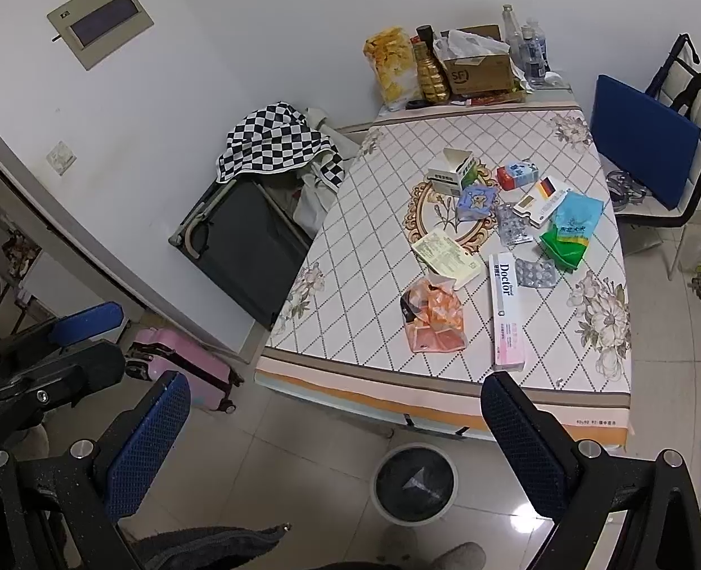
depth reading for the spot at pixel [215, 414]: 1.46 m
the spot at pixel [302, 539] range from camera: 1.01 m
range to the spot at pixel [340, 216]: 0.82 m
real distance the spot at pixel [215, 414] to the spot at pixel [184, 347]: 0.42 m
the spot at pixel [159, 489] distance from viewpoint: 1.30 m
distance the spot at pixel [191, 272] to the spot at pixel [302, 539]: 1.11 m
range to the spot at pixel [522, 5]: 0.70 m
